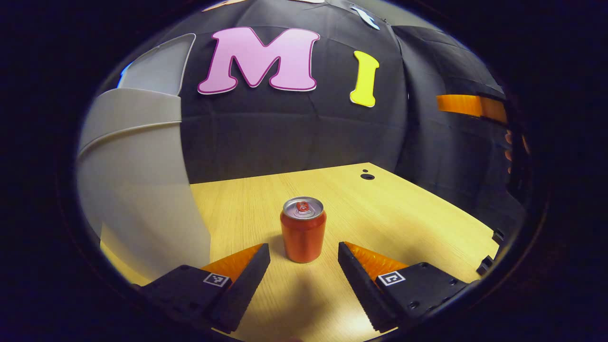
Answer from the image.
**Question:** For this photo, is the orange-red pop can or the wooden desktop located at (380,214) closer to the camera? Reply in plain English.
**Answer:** The orange-red pop can is in front.

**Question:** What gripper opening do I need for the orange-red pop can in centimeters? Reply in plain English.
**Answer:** Close to 6.1 centimetres.

